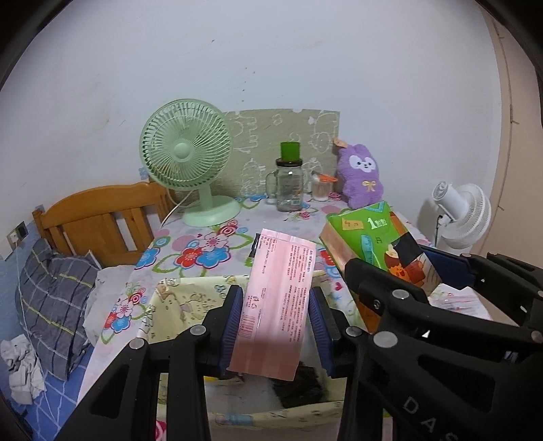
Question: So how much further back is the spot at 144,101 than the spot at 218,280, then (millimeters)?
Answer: 249 millimeters

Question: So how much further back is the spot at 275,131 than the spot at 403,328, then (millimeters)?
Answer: 530 millimeters

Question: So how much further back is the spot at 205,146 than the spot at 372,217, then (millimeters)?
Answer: 274 millimeters

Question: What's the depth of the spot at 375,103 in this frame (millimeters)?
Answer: 540 millimeters

